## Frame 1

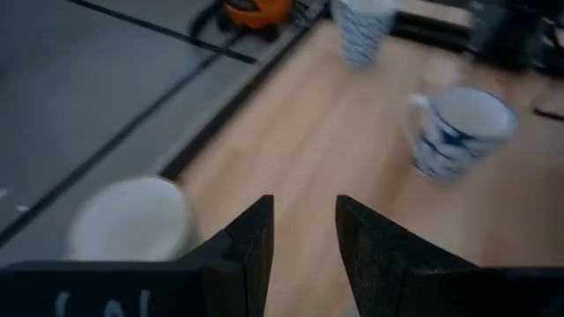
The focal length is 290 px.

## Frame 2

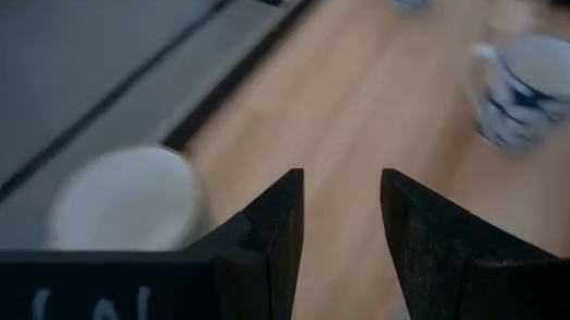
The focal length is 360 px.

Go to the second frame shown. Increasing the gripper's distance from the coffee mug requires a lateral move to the left.
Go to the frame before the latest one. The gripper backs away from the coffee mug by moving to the left.
